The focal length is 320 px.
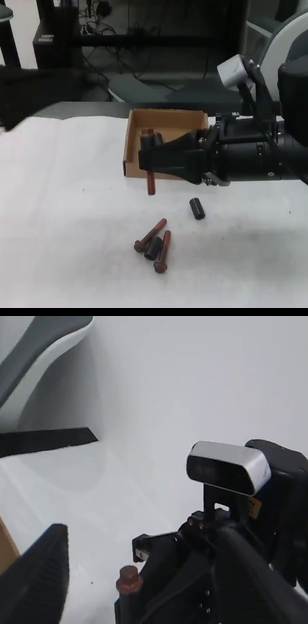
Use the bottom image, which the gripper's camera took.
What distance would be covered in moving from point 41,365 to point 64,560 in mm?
470

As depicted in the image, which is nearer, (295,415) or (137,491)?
(295,415)

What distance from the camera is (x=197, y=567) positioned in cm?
25.0

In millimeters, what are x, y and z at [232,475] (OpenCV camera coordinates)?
(59, 4, 242)

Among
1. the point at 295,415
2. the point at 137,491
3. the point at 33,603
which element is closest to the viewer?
the point at 33,603

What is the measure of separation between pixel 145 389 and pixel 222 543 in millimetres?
548

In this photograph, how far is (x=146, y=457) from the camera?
64.7 cm

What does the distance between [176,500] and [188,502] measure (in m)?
0.03

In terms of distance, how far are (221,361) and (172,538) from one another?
37.4 centimetres

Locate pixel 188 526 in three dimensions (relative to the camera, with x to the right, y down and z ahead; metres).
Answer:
(0.031, 0.050, 0.285)

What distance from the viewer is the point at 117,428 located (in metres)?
0.68

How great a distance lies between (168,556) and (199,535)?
0.03 meters

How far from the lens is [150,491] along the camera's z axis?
0.65 metres

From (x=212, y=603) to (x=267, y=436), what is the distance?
1.137 feet

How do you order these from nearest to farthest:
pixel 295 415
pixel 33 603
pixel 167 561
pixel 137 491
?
pixel 33 603, pixel 167 561, pixel 295 415, pixel 137 491

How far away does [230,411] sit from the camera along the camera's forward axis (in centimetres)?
54.5

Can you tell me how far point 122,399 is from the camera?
660mm

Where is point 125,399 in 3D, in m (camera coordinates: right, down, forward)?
(-0.060, -0.148, 0.657)

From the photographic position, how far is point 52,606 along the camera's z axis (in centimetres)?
10.2

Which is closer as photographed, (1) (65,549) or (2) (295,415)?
(1) (65,549)

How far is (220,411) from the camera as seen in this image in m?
0.55

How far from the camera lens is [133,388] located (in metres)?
0.64

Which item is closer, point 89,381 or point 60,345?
point 60,345
